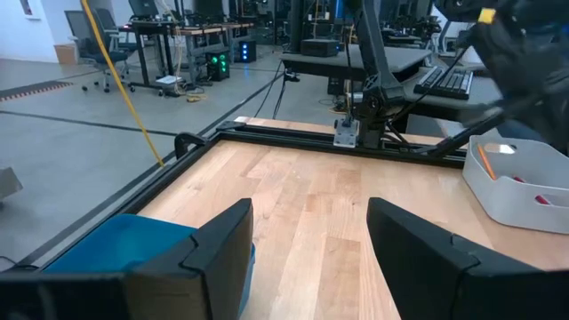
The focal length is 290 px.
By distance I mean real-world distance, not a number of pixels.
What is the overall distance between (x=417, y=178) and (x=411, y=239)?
1.833 ft

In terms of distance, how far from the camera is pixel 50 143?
2.697 m

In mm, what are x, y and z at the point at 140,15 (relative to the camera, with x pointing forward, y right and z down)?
(3814, -1965, -1968)

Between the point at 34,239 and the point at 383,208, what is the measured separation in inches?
84.90

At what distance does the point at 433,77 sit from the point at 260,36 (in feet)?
18.045

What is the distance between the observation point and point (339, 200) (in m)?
0.511

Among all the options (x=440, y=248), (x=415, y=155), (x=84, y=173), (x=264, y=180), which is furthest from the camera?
(x=84, y=173)

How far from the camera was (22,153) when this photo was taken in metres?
2.503

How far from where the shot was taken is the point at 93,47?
155.63 inches

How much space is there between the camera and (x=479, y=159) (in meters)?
0.550

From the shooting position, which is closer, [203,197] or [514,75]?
[514,75]

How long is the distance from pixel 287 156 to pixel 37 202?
83.27 inches

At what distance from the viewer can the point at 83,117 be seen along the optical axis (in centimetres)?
331.1

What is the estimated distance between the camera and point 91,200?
6.374 ft

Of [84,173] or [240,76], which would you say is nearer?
[84,173]

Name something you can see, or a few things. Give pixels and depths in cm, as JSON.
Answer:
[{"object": "orange pencil", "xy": [485, 160], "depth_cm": 53.9}]

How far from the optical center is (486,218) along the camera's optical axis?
47.3 cm

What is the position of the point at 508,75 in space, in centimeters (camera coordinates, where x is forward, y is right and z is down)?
(39.9, 31.0, -12.3)
